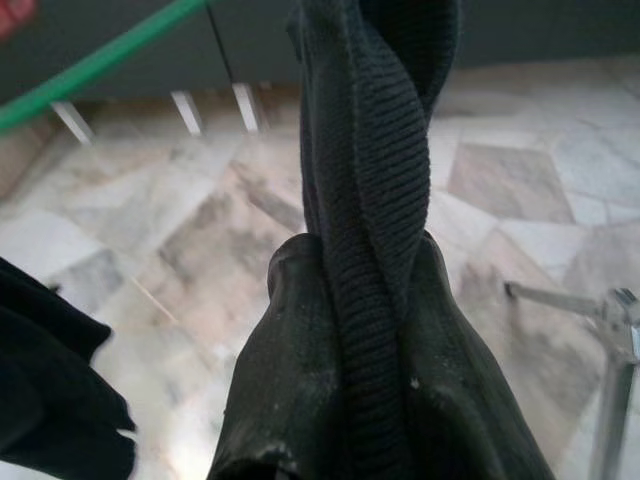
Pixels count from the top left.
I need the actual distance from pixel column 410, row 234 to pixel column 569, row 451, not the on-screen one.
Roughly 75.5 centimetres.
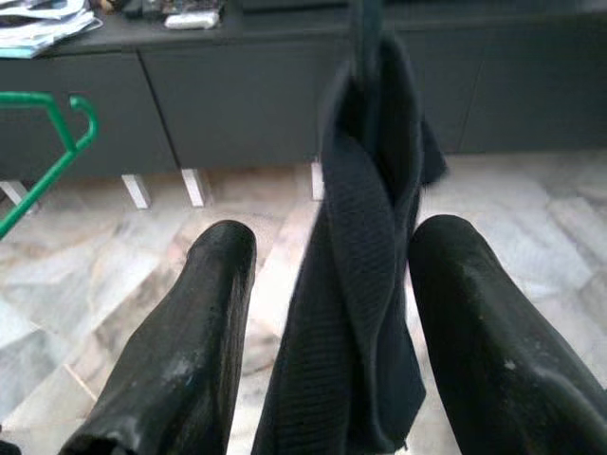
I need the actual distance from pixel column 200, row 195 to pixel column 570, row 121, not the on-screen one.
Roughly 100.8 centimetres.
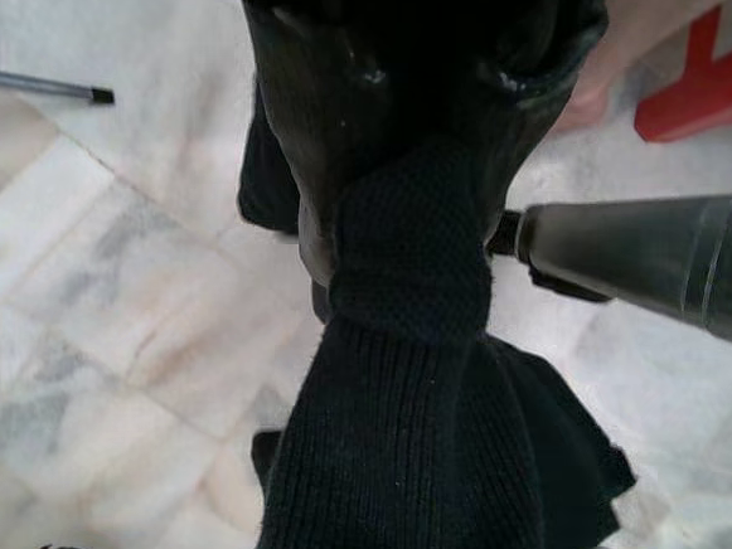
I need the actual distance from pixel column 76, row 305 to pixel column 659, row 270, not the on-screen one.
Roughly 80.9 centimetres.
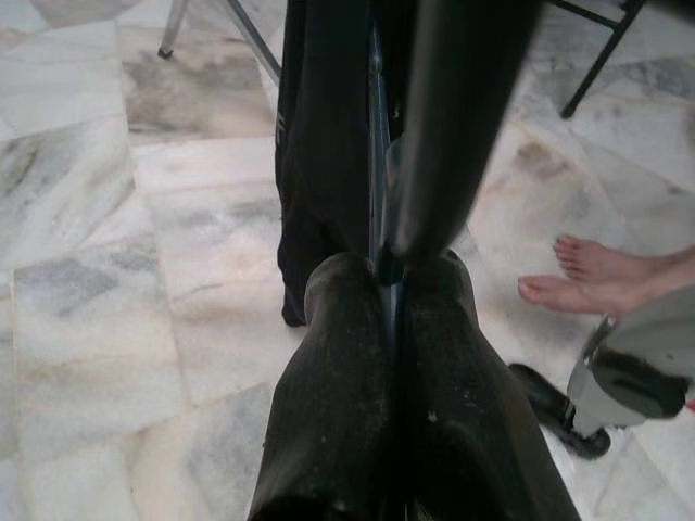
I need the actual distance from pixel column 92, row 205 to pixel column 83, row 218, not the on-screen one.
Roughly 3.1 centimetres.
